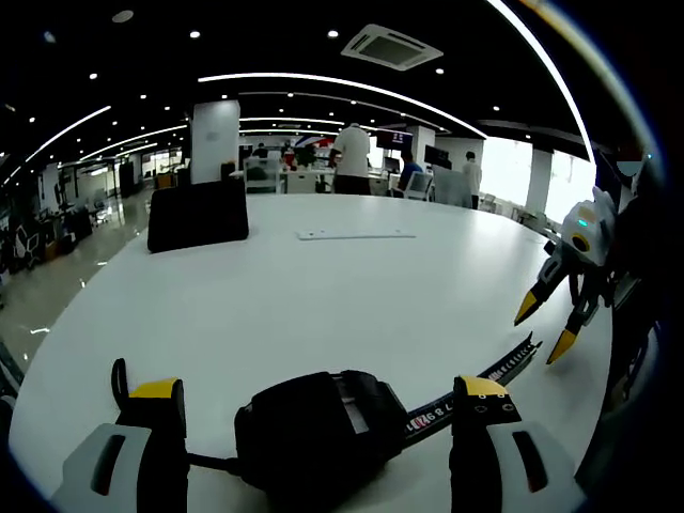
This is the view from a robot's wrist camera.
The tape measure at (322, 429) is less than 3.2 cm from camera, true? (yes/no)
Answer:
No
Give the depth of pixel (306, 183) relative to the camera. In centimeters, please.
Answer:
325.7 cm
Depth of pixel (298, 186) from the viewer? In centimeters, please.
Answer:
323.1 cm
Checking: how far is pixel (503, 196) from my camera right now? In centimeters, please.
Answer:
423.3 cm
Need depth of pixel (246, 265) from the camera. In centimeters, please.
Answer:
33.3 cm
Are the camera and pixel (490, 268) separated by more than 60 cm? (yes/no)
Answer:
No
